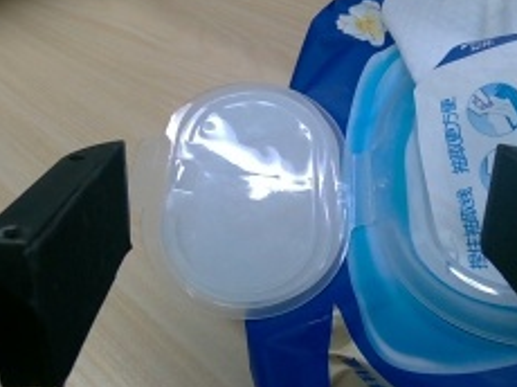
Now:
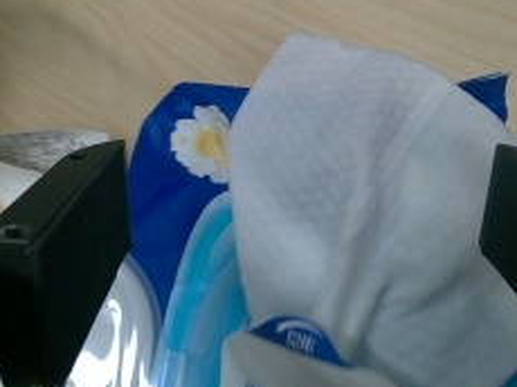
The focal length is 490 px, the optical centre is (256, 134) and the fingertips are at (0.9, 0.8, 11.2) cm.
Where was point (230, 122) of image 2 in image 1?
[381, 4]
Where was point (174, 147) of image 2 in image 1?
[339, 27]
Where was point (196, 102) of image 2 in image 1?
[351, 3]
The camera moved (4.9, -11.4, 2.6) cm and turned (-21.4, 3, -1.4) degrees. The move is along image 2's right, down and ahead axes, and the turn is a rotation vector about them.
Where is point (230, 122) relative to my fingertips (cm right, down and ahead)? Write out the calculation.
Match in image 1: (381, 4)
Lens distortion: small
Corrected for the turn = (381, 4) rotated by (21.4, -3, 1.4) degrees = (381, -218)
Disparity in y = -218 − 122 = -340 px
Pixels from centre = -218 − 134 = -352 px
Depth = (focal length × move down − pixels from centre × move ahead) ÷ disparity = (490 × (-11.4) − (-352) × 2.6) ÷ (-340) = (-5586 − (-915.2)) ÷ (-340) = -4670.8 ÷ (-340) = 13.7 cm
Right of the camera = (x − centre x) × depth ÷ focal length = (230 − 256) × 13.7 ÷ 490 = -0.7 cm
Down from the camera = (y − centre y) × depth ÷ focal length = (122 − 134) × 13.7 ÷ 490 = -0.3 cm
From the fingertips = (right, down, depth) − fingertips = (-0.7, -0.3, 13.7) − (0.9, 0.8, 11.2) = (-1.6, -1.1, 2.5) cm
Between the fingers? no
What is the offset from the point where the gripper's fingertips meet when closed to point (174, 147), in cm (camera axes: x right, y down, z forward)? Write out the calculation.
Match in image 1: (339, 27)
Lens distortion: small
Corrected for the turn = (339, 27) rotated by (21.4, -3, 1.4) degrees = (330, -189)
Disparity in y = -189 − 147 = -336 px
Pixels from centre = -189 − 134 = -323 px
Depth = (focal length × move down − pixels from centre × move ahead) ÷ disparity = (490 × (-11.4) − (-323) × 2.6) ÷ (-336) = (-5586 − (-839.8)) ÷ (-336) = -4746.2 ÷ (-336) = 14.1 cm
Right of the camera = (x − centre x) × depth ÷ focal length = (174 − 256) × 14.1 ÷ 490 = -2.4 cm
Down from the camera = (y − centre y) × depth ÷ focal length = (147 − 134) × 14.1 ÷ 490 = 0.4 cm
From the fingertips = (right, down, depth) − fingertips = (-2.4, 0.4, 14.1) − (0.9, 0.8, 11.2) = (-3.3, -0.4, 2.9) cm
Between the fingers? no
